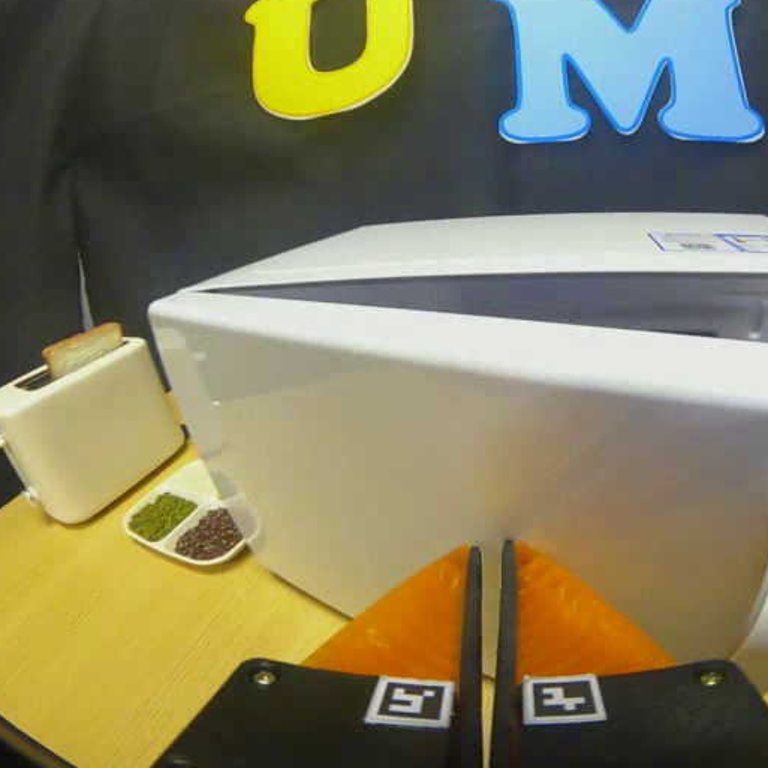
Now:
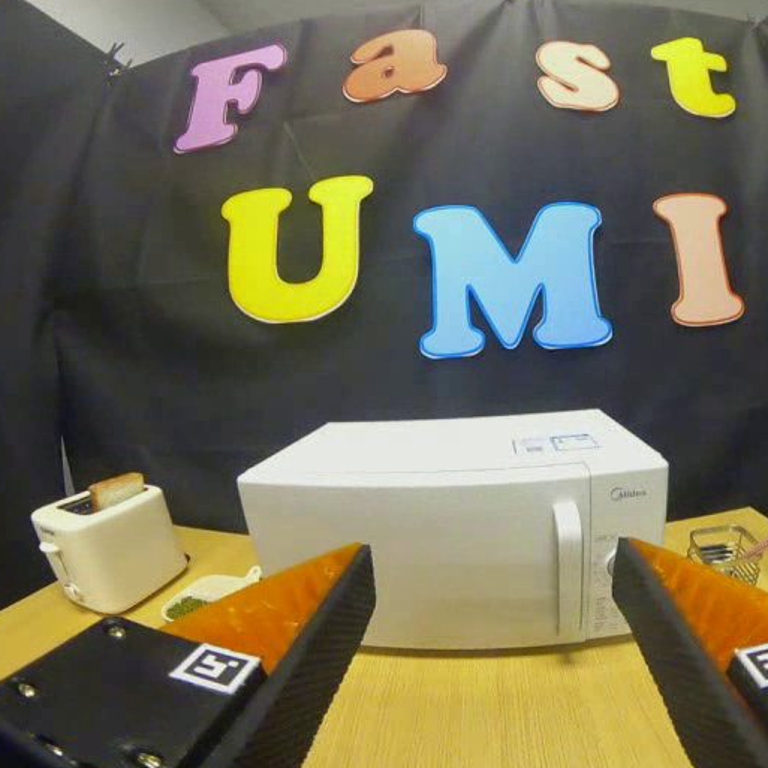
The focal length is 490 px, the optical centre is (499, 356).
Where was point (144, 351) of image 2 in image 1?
[158, 186]
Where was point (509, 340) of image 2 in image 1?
[625, 123]
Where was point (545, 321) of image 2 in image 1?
[674, 103]
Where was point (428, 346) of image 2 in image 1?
[511, 128]
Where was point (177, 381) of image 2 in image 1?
[195, 213]
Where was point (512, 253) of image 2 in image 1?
[624, 22]
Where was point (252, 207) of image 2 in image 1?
[279, 5]
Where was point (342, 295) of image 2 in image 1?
[393, 74]
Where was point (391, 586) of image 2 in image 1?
[395, 507]
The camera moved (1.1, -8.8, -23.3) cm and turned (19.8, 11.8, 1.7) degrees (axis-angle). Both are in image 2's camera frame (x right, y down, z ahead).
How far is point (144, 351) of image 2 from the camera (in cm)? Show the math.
In image 1: (158, 186)
Lens distortion: too large to triangulate
Depth ≈ 81.2 cm
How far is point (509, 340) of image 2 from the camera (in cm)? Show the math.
In image 1: (625, 123)
Lens distortion: too large to triangulate
Depth ≈ 87.3 cm
